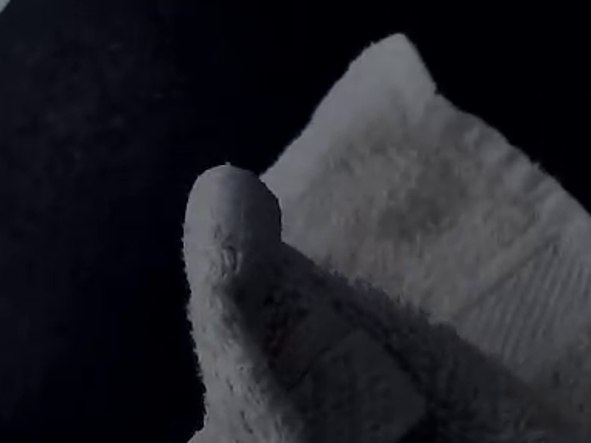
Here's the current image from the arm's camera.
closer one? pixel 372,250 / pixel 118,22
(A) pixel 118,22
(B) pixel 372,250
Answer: (B)
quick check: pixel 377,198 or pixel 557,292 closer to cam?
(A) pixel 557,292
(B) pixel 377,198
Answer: (A)
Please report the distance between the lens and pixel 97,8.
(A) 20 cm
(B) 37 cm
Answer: (B)
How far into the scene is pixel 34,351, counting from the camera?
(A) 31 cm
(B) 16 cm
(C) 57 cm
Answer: (A)
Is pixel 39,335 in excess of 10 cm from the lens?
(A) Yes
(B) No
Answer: (A)
